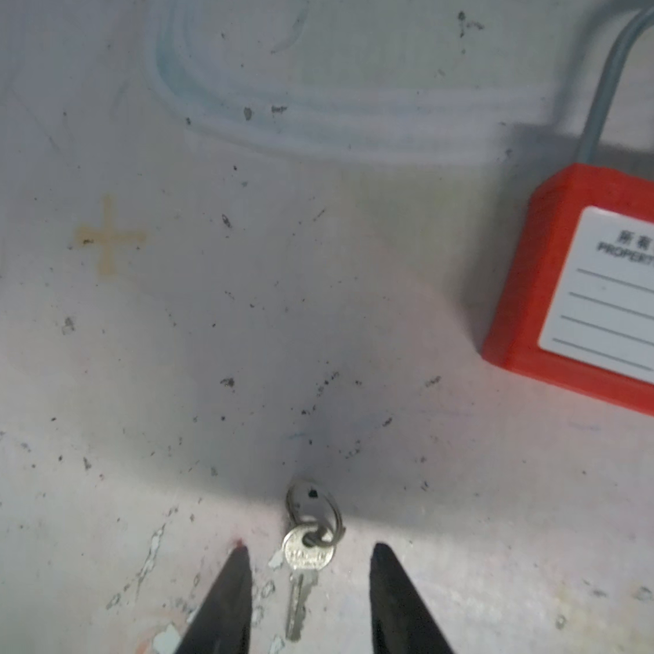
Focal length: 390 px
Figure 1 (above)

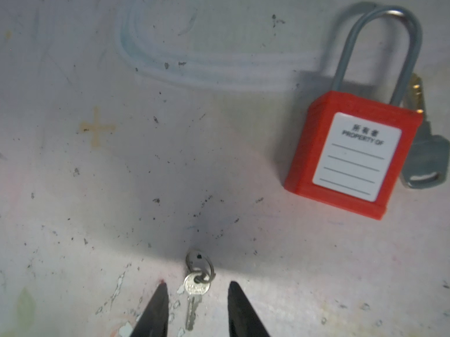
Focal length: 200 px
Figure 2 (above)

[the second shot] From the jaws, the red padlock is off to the right as seen in the photo.
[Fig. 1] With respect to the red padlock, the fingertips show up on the left side of the frame.
